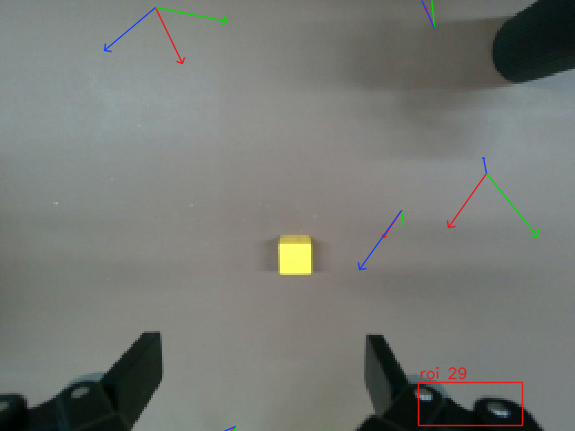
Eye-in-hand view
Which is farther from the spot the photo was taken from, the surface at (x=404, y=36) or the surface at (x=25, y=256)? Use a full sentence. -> Comparing the surface at (x=404, y=36) with the surface at (x=25, y=256), the object at greater depth is the surface at (x=25, y=256).
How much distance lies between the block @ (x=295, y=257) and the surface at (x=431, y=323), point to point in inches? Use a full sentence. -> Between the block @ (x=295, y=257) and the surface at (x=431, y=323), the distance is 10.9 in.
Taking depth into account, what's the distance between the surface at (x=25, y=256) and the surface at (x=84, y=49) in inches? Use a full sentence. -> The direct distance between the surface at (x=25, y=256) and the surface at (x=84, y=49) works out to 13.9 in.
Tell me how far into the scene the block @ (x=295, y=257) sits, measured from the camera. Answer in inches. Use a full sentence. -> By my estimate, the block @ (x=295, y=257) is 20.5 in from the camera.
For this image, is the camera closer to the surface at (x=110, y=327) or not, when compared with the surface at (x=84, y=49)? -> nope
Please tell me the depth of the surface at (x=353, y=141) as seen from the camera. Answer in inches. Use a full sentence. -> From the viewpoint of this photo, the surface at (x=353, y=141) is 21.1 in away.
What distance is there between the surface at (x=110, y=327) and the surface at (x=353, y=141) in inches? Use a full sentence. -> The distance separating the surface at (x=110, y=327) and the surface at (x=353, y=141) is roughly 20.5 in.
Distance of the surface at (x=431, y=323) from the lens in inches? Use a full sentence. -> The surface at (x=431, y=323) sits 23.5 in from the camera.
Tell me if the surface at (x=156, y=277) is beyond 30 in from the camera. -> nope
